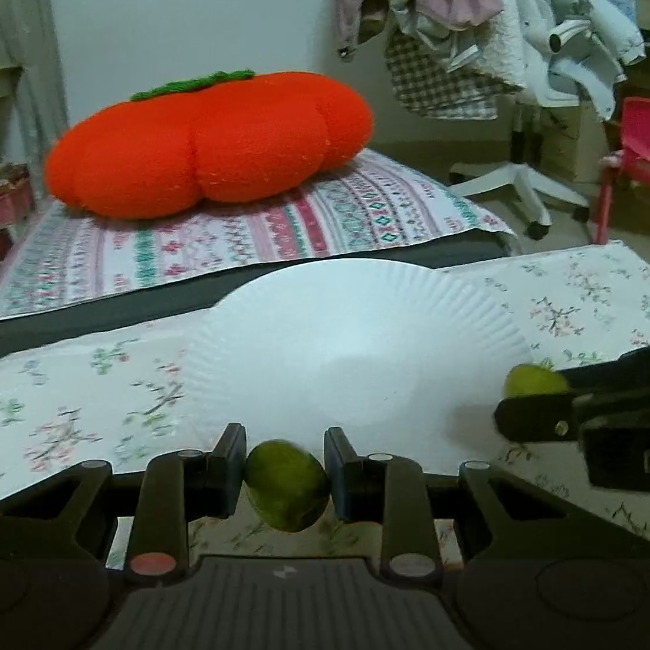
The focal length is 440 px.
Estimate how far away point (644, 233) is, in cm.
115.4
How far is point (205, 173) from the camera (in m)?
0.349
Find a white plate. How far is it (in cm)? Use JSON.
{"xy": [393, 353], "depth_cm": 30.2}
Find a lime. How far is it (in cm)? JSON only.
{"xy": [288, 486], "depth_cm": 12.6}
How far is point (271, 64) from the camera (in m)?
1.536
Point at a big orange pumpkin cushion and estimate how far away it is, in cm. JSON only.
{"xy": [236, 140], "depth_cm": 34.0}
